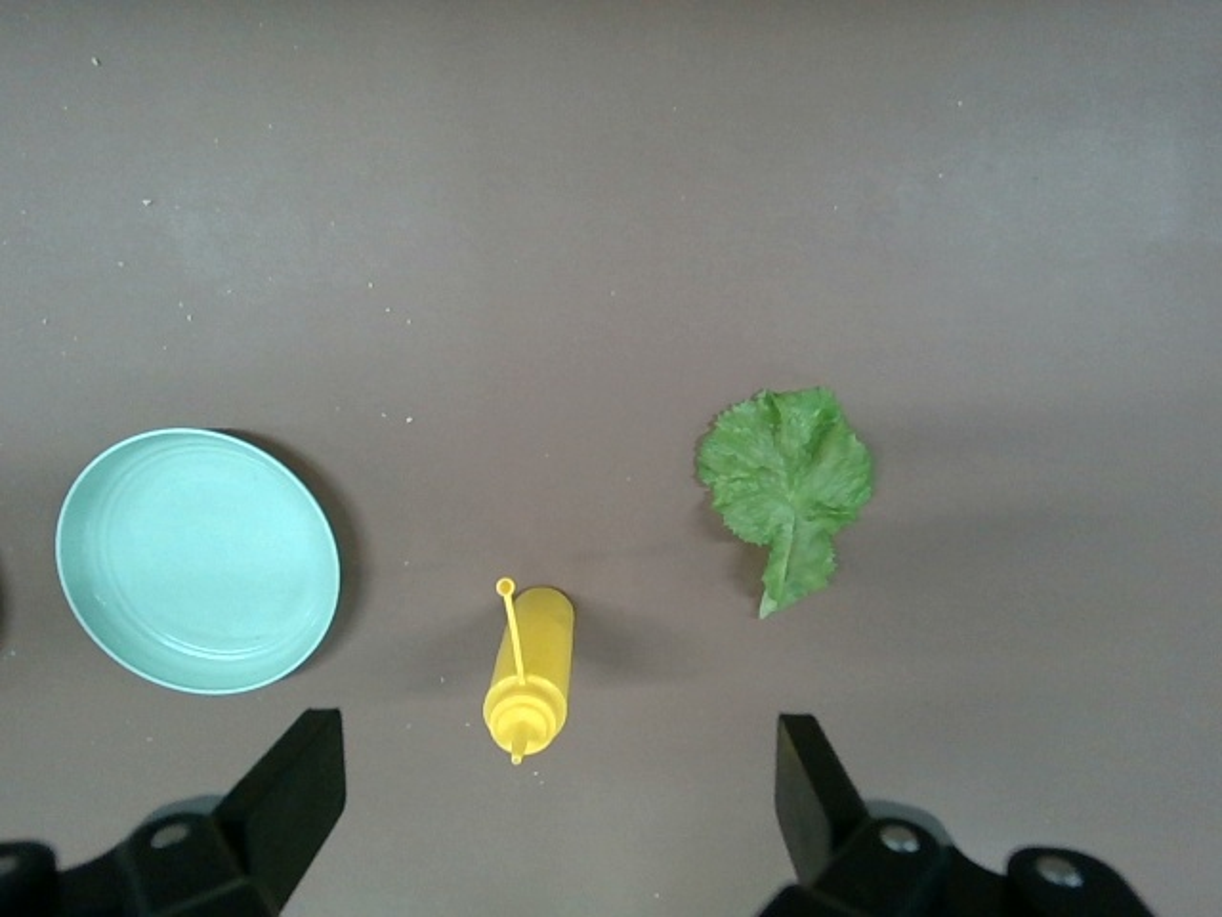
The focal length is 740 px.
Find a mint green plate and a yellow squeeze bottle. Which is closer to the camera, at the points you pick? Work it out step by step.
Mint green plate: at (197, 554), depth: about 53.9 cm
Yellow squeeze bottle: at (527, 692), depth: about 41.1 cm
Compare the depths: 41.1 < 53.9
Closer to the camera: yellow squeeze bottle
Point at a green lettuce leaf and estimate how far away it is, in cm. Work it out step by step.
Position in the image: (783, 463)
Edges: (753, 397), (832, 574)
Apparent size = sqrt((832 - 753)^2 + (574 - 397)^2) = 194 px
Physical size: about 14.4 cm
Distance from the camera = focal length * physical size / apparent size = 740 * 14.4 / 194 = 54.9 cm
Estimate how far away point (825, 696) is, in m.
0.575
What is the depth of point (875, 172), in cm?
49.3
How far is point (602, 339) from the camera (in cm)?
51.5
